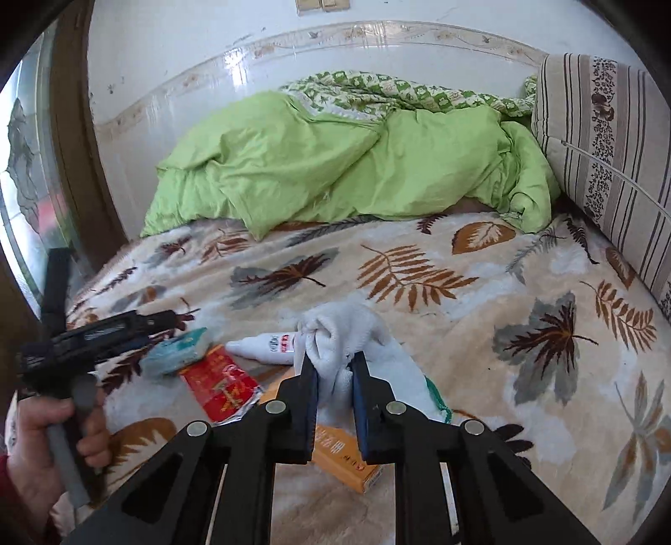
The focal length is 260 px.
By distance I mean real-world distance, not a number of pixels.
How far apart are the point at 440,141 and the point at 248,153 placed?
398 mm

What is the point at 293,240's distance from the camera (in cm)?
45.1

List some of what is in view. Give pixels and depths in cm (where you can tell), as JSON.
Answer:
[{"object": "orange box", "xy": [346, 459], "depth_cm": 12.9}, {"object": "rumpled green duvet", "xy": [335, 167], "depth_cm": 46.5}, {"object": "leaf-patterned blanket", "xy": [482, 293], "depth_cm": 25.3}, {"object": "white tube", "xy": [268, 346], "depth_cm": 22.1}, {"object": "white sock", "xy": [342, 335], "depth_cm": 11.2}, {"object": "striped cushion", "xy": [608, 138]}]

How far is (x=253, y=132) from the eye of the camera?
1.495 feet

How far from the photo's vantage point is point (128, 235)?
35.26 inches

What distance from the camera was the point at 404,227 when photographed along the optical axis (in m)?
0.445

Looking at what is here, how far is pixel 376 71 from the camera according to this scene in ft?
1.897

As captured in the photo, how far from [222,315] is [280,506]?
8.83 inches

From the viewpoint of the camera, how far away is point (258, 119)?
463 mm

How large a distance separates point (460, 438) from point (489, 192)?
0.580 meters

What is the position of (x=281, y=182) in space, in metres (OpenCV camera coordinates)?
(-0.096, -0.206, 0.460)

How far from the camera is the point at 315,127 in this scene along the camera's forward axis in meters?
0.476

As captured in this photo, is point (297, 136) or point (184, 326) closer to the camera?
point (184, 326)

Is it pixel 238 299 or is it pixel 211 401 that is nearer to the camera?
pixel 211 401

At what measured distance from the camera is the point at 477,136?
1.318 ft

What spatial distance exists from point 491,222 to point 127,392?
63.4 centimetres

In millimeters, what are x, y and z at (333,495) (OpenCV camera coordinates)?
(2, 133, 127)

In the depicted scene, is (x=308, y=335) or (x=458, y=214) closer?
(x=308, y=335)
